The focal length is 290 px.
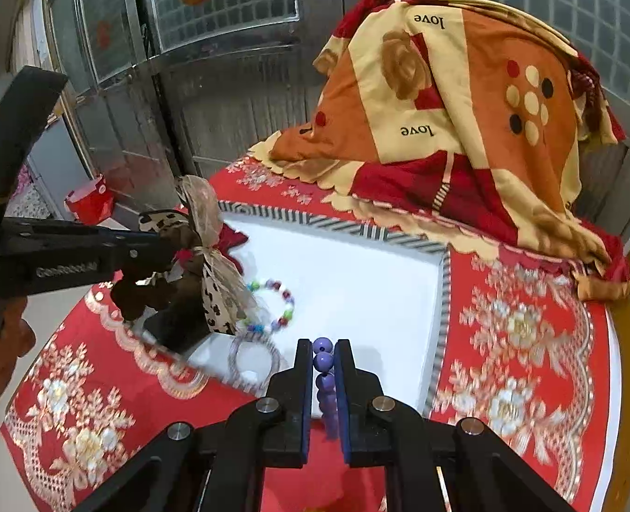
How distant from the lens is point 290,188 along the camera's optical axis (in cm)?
48.5

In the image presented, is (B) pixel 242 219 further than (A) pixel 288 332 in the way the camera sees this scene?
Yes

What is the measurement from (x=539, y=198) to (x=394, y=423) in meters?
0.485

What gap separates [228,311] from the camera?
18.9cm

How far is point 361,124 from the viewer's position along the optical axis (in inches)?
18.66

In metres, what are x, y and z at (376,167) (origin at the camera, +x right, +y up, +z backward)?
(0.100, 0.145, -0.448)

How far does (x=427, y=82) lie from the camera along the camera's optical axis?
1.332ft

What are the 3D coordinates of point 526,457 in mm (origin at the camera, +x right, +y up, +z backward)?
(210, -194, -169)

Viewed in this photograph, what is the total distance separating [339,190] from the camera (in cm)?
45.6

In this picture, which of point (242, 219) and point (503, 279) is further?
point (242, 219)

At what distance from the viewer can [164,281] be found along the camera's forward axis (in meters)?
0.184

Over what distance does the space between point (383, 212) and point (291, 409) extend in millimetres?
377

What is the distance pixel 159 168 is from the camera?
125.5cm

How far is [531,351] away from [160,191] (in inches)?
66.51

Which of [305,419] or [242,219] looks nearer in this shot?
[305,419]

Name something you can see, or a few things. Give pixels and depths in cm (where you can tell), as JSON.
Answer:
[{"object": "silver bangle", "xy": [251, 357]}, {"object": "multicoloured bead bracelet", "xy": [274, 304]}, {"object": "red floral cloth", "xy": [523, 364], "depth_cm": 24.1}, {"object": "purple bead bracelet", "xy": [324, 373]}, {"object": "black pouch", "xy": [179, 322], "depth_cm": 26.9}]

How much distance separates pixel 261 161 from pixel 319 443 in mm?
510

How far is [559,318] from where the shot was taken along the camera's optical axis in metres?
0.272
